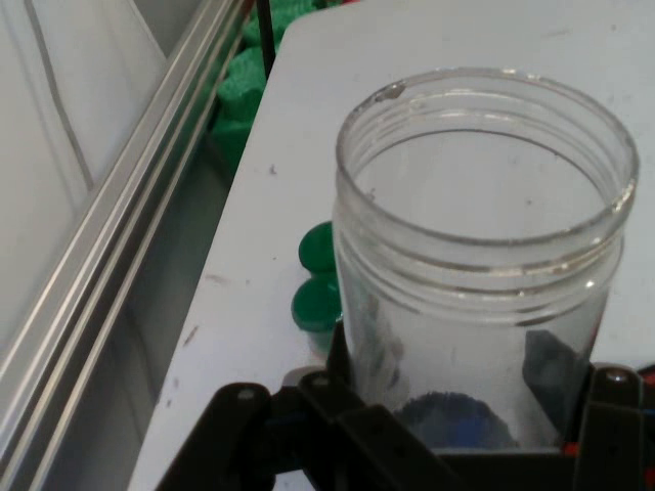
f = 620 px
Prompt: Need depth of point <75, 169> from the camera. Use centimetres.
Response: 68.0 cm

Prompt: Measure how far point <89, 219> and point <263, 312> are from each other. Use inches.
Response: 10.8 in

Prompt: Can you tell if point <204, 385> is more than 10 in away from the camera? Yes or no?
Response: yes

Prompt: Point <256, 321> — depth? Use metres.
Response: 0.451 m

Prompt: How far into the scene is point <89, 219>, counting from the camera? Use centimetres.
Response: 63.2 cm

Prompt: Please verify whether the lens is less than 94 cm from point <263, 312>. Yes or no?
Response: yes

